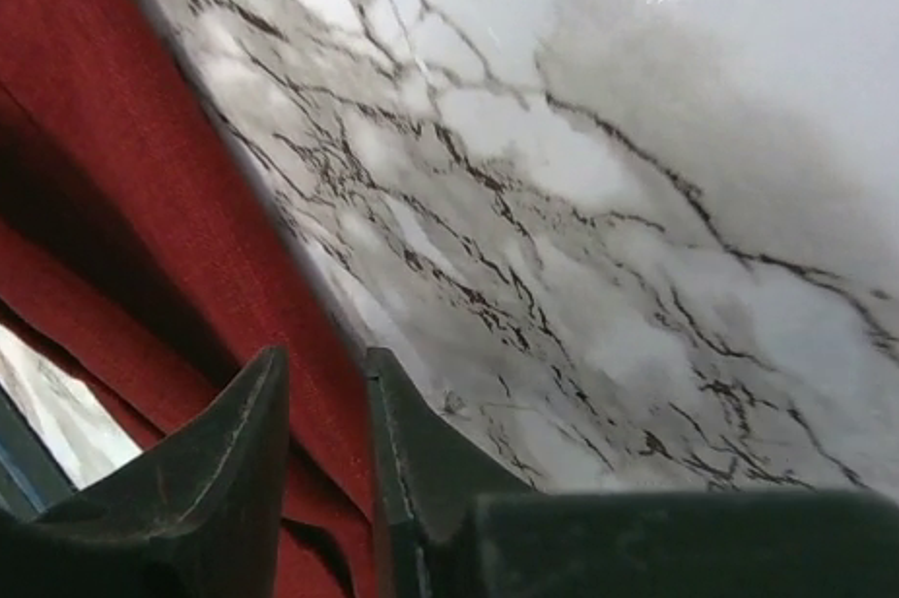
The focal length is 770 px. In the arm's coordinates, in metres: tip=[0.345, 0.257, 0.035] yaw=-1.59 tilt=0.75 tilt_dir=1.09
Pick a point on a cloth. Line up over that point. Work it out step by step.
Cloth: at (55, 187)
Spot straight below the gripper: (386, 318)
Gap right in the picture ~ -0.090 m
Gap up in the picture ~ 0.010 m
Picture right, in the arm's axes = (cos(yaw), sin(yaw)) = (cos(-1.59), sin(-1.59)) = (-0.019, -1.000)
Picture up, in the arm's axes = (-sin(yaw), cos(yaw)) = (1.000, -0.019)
Move = gap right * picture right + gap up * picture up = -0.090 * (-0.019, -1.000) + 0.010 * (1.000, -0.019) = (0.012, 0.090) m
Goal = tip + move = (0.345, 0.257) + (0.012, 0.090) = (0.357, 0.347) m
Length of the move = sqrt(0.012**2 + 0.090**2) = 0.091 m
Lined up to begin with (within 0.02 m)? 0.091 >= 0.02, so no
